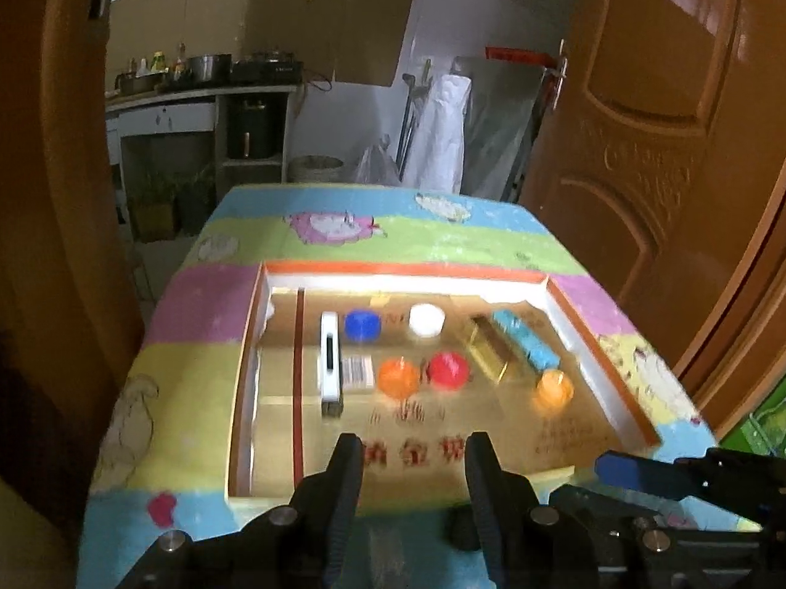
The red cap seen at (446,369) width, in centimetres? 3.1 cm
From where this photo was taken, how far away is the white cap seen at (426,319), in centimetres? 32.6 cm
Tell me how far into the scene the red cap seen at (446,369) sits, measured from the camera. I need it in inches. 11.1 in
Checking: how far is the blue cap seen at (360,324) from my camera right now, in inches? 11.9 in
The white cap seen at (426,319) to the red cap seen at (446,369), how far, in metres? 0.062 m
